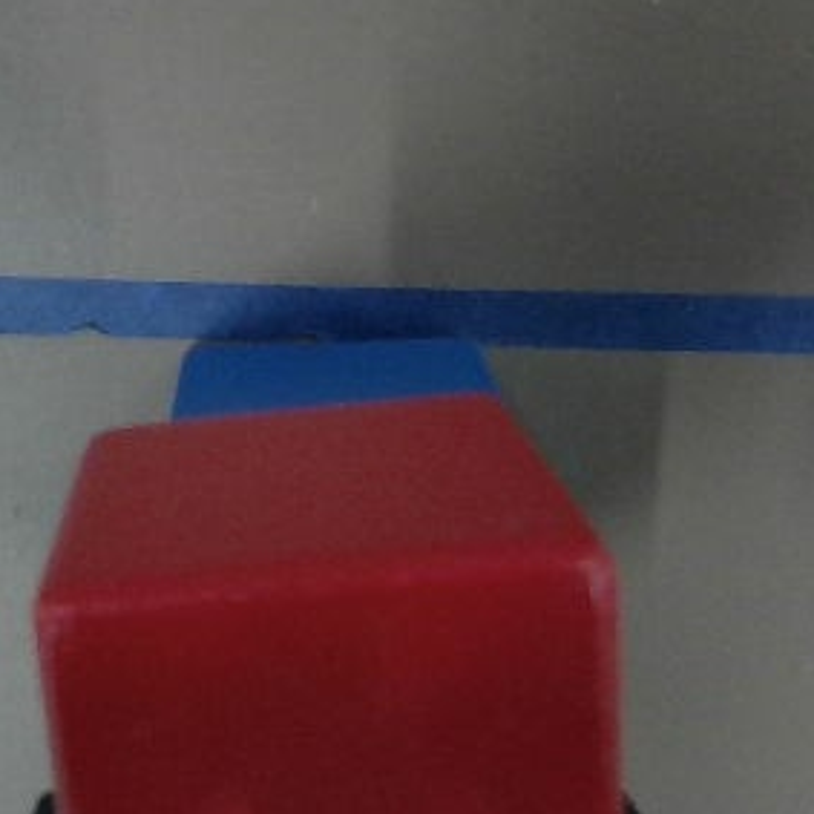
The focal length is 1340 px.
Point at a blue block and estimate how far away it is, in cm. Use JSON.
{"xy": [335, 375], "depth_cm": 20.4}
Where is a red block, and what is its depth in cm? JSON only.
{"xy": [326, 726], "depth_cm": 11.8}
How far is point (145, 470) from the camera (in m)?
0.14
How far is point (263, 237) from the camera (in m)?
0.21
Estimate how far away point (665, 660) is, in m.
0.24
